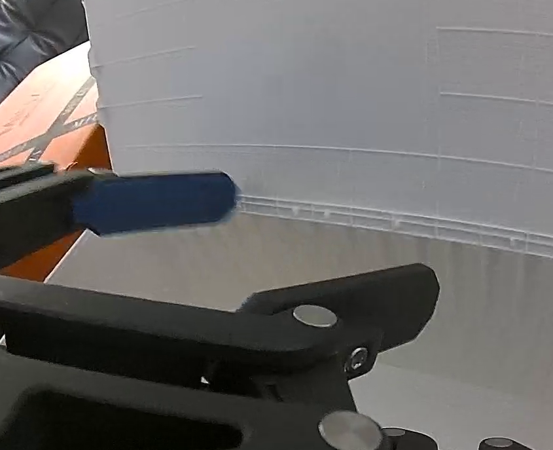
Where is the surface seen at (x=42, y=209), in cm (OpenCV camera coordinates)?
(-6.8, -0.6, 13.1)

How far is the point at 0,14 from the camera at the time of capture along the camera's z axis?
1.516 m

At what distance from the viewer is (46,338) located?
68 millimetres

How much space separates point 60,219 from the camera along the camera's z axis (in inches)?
5.49

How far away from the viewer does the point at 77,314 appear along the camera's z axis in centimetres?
6.8

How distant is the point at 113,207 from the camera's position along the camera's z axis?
0.493 feet

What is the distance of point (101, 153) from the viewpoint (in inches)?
11.00

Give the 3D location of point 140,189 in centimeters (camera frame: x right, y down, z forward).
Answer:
(-4.4, -1.2, 15.5)

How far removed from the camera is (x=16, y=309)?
0.067 m

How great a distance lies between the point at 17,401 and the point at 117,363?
0.073 feet

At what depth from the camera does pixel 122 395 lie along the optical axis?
0.183 ft
